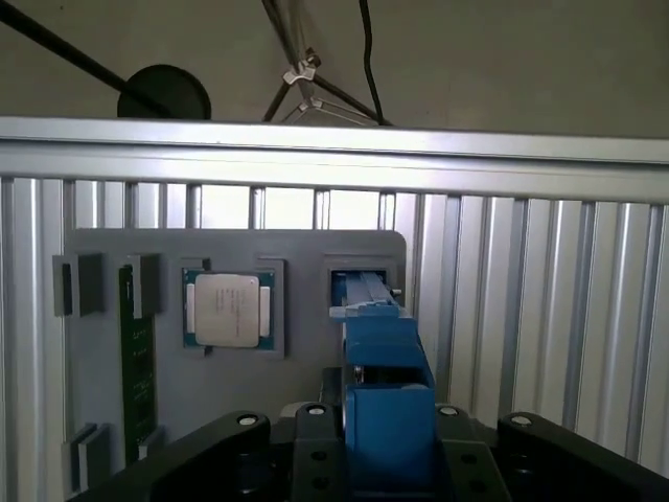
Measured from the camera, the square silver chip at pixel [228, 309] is 0.23 m away.
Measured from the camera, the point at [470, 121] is 1.05 m away.
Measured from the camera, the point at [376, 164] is 0.25 m away.
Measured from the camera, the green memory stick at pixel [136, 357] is 0.24 m away.
